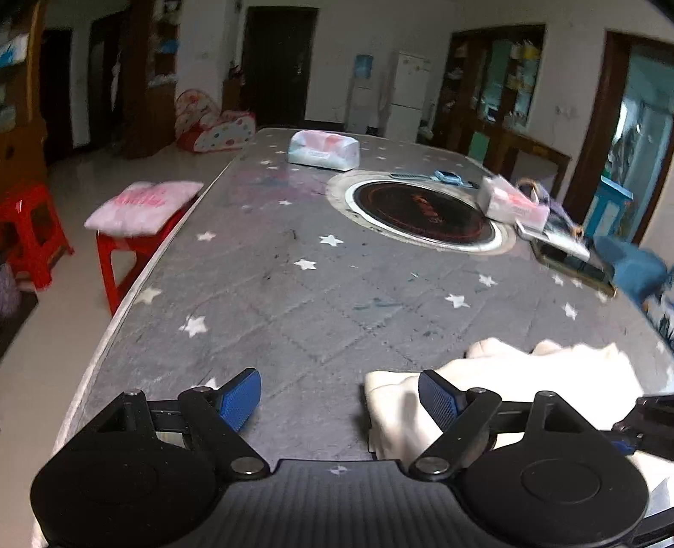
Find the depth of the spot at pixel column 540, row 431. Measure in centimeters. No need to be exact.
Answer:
6cm
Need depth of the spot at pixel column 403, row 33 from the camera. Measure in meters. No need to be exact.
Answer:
3.60m
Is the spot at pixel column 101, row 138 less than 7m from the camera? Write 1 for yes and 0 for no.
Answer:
1
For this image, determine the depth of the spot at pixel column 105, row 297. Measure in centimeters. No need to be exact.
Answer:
112cm
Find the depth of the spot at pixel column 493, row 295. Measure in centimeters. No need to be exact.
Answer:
30cm
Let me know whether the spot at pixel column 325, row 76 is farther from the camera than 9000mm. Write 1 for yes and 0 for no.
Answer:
0
